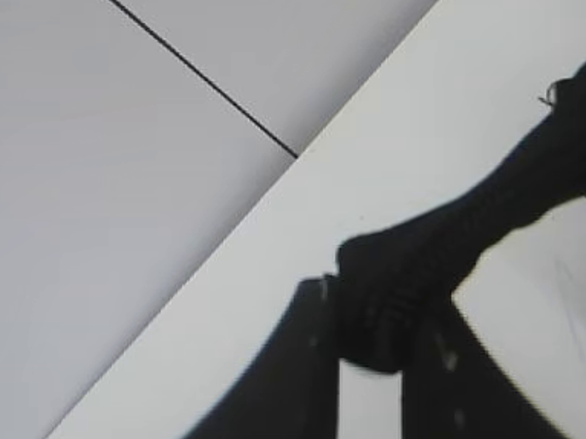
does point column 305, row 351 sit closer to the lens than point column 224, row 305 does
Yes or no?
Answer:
yes
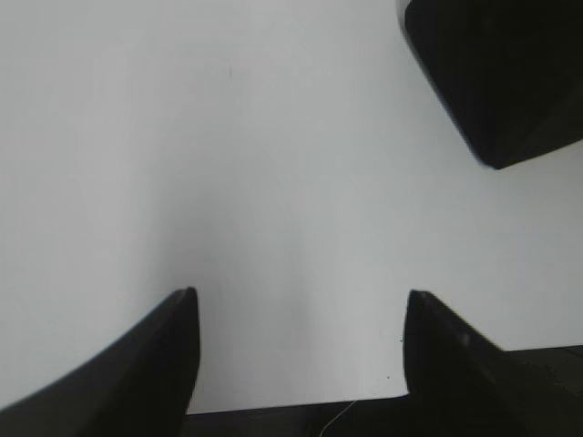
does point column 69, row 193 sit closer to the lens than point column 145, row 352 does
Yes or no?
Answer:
no
